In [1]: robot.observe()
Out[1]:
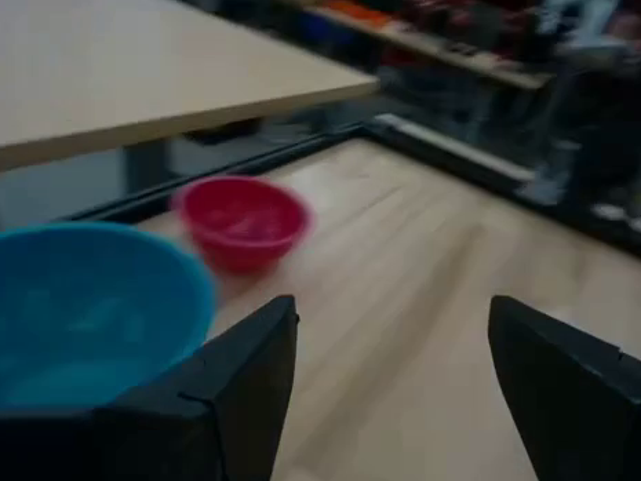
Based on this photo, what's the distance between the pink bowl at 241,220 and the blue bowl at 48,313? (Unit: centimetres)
18.2 centimetres.

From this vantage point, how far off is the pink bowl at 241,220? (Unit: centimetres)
44.3 centimetres.

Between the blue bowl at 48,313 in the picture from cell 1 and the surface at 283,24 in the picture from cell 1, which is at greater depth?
The surface at 283,24 in the picture from cell 1.

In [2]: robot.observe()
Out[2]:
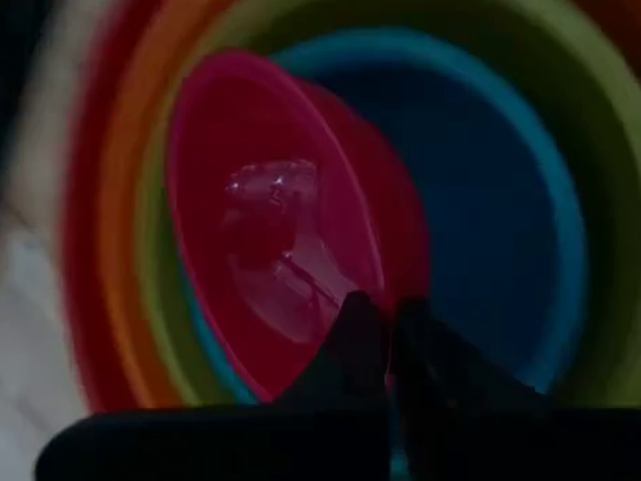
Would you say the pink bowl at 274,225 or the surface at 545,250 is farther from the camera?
The pink bowl at 274,225.

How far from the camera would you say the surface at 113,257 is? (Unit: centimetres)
17.0 centimetres.

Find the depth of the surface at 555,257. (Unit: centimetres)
11.4 centimetres.

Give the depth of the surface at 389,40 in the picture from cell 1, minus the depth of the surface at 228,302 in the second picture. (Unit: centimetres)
274.0 centimetres.

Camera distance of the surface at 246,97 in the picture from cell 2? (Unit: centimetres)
13.7 centimetres.

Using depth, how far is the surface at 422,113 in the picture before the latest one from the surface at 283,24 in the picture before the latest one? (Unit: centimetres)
130.0 centimetres.

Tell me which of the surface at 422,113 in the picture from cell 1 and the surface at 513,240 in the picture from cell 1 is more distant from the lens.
The surface at 422,113 in the picture from cell 1.

